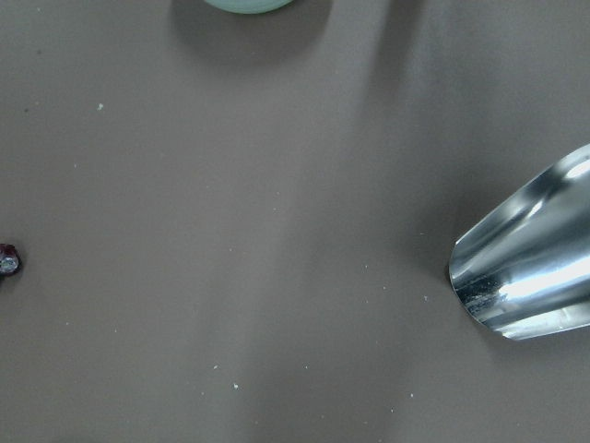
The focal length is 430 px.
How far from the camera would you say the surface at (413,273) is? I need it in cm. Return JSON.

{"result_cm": 28.5}

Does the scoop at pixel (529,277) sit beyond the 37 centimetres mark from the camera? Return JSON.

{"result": false}

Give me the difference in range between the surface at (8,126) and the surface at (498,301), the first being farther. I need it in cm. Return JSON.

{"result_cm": 10.4}

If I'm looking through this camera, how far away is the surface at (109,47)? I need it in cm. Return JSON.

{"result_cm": 36.0}

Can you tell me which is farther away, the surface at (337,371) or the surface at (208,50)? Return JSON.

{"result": "surface at (208,50)"}

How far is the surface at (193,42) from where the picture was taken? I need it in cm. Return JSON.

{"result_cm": 34.6}

